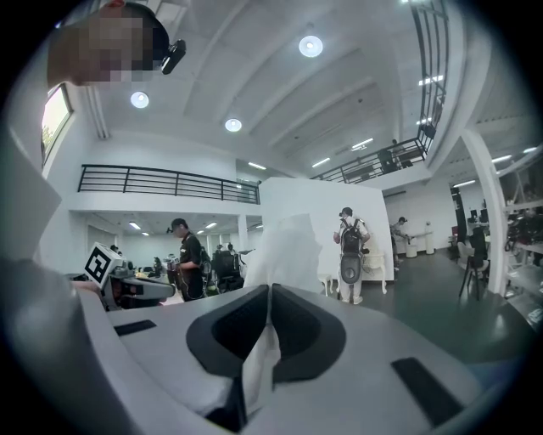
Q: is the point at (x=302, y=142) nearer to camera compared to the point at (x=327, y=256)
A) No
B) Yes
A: A
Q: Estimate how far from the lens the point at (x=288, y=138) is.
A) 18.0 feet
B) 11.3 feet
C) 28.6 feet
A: A
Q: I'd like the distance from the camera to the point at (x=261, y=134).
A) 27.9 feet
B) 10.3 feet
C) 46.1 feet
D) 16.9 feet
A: D
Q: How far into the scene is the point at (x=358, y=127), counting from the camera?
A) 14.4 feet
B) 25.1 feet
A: A
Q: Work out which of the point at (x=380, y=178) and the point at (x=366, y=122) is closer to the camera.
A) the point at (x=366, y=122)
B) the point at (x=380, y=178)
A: B
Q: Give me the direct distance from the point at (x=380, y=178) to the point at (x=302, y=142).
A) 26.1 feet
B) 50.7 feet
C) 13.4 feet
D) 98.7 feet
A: C
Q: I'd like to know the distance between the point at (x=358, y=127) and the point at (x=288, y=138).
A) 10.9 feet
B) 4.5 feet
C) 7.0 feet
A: A
